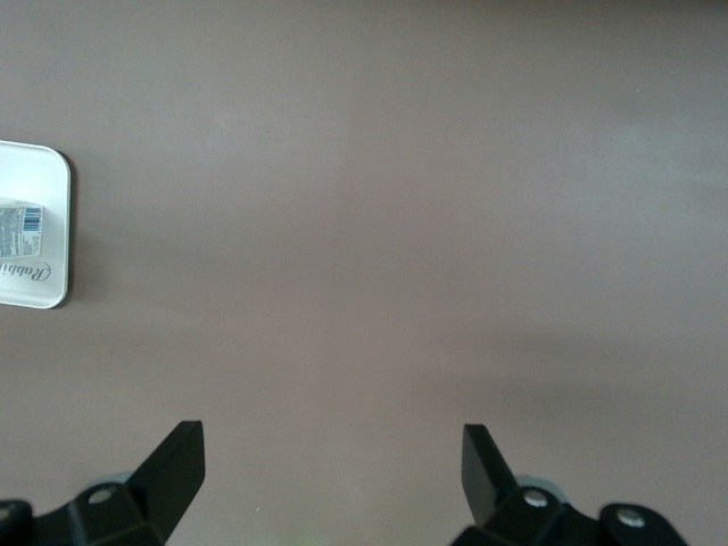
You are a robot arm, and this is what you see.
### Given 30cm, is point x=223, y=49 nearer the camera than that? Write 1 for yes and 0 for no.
0

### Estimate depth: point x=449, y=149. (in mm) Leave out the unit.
570

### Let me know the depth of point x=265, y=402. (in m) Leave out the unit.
0.631

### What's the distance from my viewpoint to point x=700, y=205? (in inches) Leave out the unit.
22.5

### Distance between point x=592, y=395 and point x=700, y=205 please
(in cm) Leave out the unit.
29.1

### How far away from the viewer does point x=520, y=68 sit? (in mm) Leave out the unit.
552

